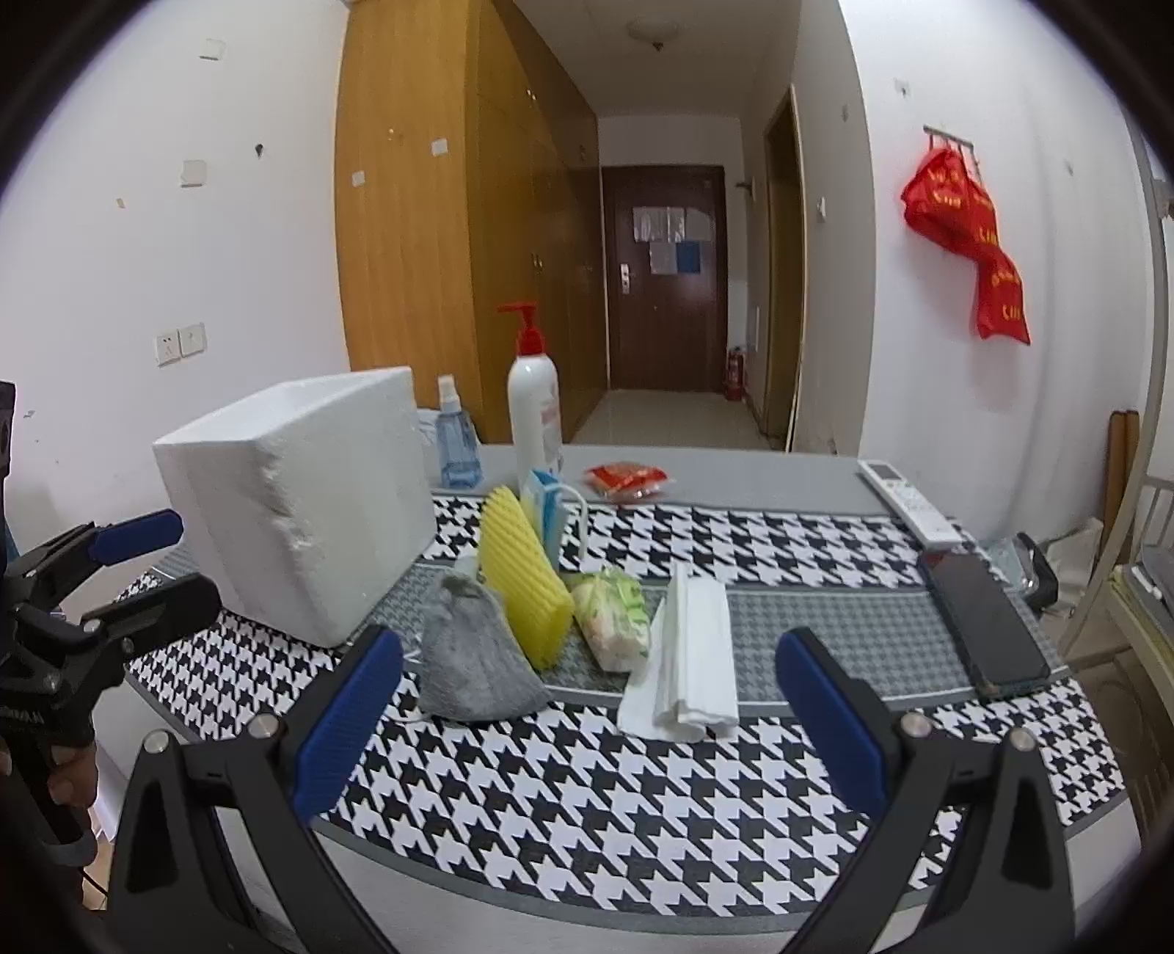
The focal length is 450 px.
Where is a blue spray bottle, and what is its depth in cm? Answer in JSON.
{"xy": [456, 448], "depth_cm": 48.9}
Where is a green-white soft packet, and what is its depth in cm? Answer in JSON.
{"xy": [613, 617], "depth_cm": 25.4}
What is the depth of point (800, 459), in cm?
54.1
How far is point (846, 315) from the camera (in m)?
1.266
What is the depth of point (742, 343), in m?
3.561
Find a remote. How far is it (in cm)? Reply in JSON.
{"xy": [910, 503], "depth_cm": 38.1}
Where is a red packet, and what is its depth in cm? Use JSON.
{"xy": [628, 479], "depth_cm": 44.8}
